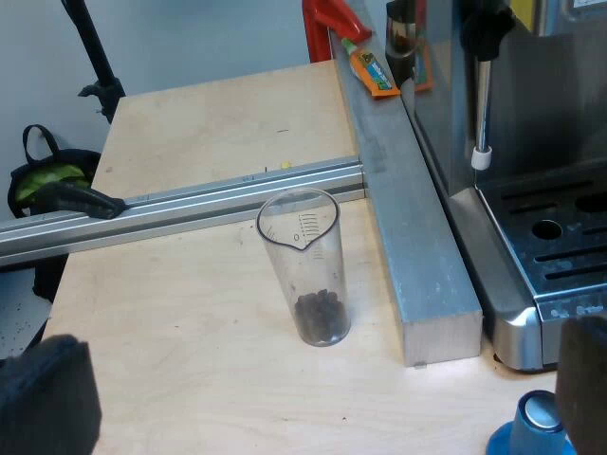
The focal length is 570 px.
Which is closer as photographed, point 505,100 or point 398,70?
point 505,100

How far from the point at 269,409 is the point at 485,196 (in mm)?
216

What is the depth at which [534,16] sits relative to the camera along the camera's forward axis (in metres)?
0.24

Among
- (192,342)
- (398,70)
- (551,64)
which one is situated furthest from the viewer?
(398,70)

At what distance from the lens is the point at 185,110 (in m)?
0.69

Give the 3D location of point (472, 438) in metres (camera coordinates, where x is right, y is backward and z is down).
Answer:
(0.099, -0.355, 0.121)

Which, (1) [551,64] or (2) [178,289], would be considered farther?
(2) [178,289]

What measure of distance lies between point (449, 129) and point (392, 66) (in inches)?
8.26

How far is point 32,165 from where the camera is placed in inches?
53.45

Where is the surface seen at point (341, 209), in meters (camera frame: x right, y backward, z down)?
(0.028, -0.523, -0.030)

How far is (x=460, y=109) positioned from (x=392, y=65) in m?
0.22

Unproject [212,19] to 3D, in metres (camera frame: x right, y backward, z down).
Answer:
(-0.203, -1.196, -0.460)

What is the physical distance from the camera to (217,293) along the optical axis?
47.3cm

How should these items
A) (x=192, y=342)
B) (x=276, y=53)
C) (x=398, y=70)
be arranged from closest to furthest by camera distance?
(x=192, y=342) → (x=398, y=70) → (x=276, y=53)

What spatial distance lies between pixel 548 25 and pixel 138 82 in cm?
119.4

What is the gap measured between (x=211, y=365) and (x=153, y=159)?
28.9 cm

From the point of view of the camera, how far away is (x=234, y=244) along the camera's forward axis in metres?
0.51

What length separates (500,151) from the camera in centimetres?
41.4

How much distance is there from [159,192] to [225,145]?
11.7 cm

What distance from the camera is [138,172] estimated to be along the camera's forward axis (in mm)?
614

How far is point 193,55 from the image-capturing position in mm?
1253

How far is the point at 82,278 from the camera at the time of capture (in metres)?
0.51
